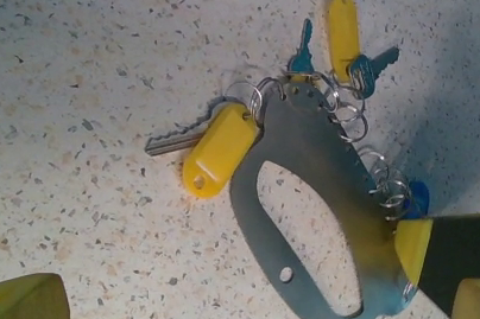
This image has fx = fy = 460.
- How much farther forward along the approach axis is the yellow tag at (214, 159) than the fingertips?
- Roughly 10.7 cm.
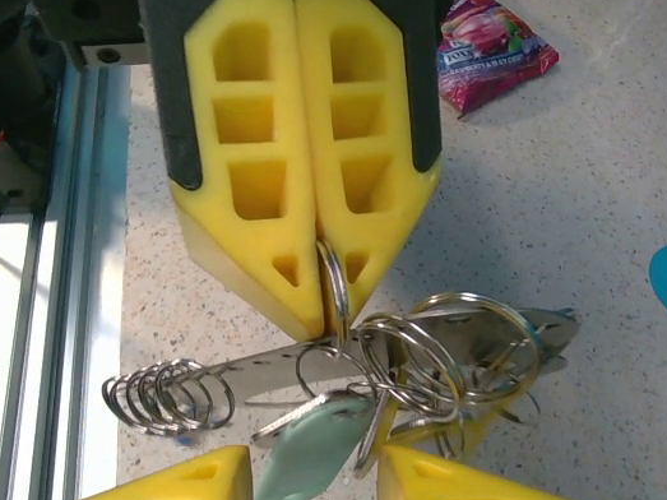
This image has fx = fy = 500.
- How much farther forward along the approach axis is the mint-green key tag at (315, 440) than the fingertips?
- Roughly 2.0 cm.
